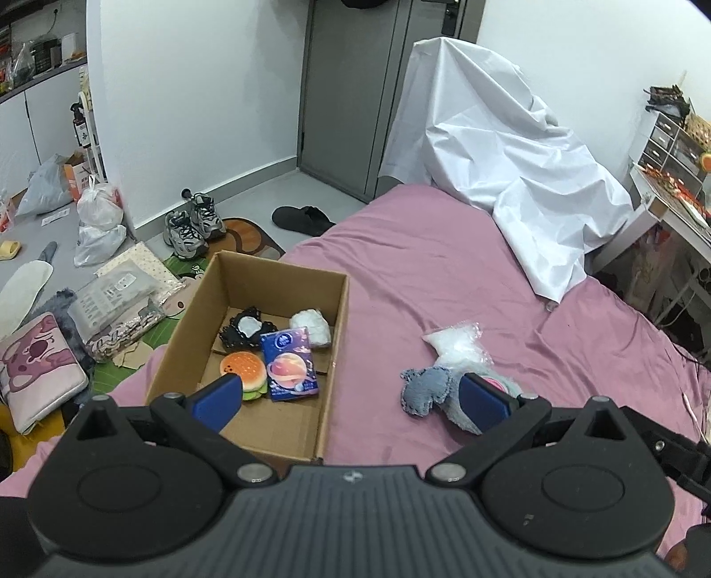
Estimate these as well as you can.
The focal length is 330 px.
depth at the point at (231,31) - 0.871 meters
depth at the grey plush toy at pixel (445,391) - 0.316 meters
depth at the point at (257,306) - 0.385 meters
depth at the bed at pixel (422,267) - 0.496 meters
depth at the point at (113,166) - 0.905 meters
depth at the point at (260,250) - 1.140 meters
